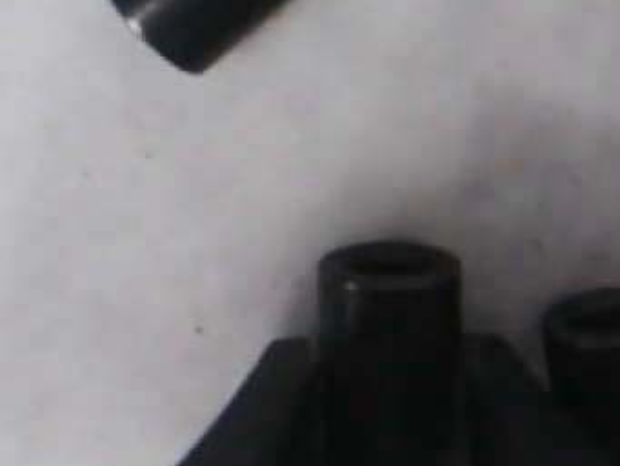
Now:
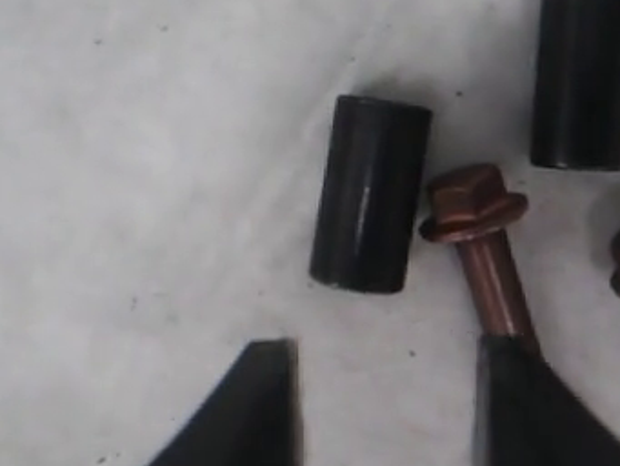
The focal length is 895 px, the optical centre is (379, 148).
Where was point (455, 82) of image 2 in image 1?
out of view
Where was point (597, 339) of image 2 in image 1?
out of view
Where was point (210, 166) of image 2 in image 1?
hidden
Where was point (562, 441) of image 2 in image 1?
on the gripper
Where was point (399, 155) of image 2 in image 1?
out of view
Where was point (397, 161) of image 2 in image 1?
out of view
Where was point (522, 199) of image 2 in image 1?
out of view
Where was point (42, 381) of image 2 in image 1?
out of view
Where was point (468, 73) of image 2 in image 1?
out of view
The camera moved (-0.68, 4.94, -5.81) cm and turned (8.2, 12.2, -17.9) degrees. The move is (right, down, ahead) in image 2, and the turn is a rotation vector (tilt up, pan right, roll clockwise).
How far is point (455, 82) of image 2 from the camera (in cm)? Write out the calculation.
Match in image 1: out of view, so can't triangulate
Depth by eye ≈ 17.9 cm
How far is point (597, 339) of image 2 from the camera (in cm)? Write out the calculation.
Match in image 1: out of view, so can't triangulate
Depth by eye ≈ 18.5 cm
